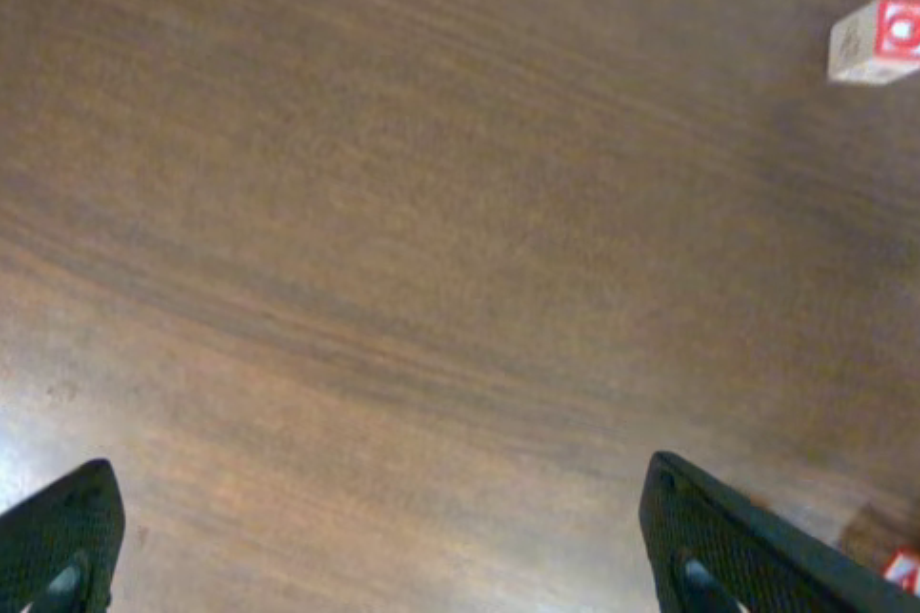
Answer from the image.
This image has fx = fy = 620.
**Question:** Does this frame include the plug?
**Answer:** No

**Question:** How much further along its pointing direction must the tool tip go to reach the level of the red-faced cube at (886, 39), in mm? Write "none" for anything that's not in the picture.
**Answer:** 243 mm.

